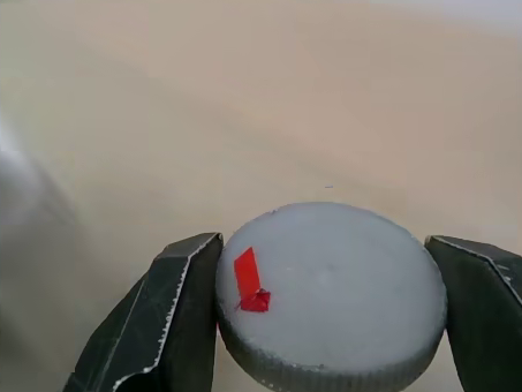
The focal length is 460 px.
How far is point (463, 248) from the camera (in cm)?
8.7
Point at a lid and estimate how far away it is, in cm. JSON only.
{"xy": [331, 300], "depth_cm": 8.2}
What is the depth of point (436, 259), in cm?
9.7
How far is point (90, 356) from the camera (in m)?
0.06
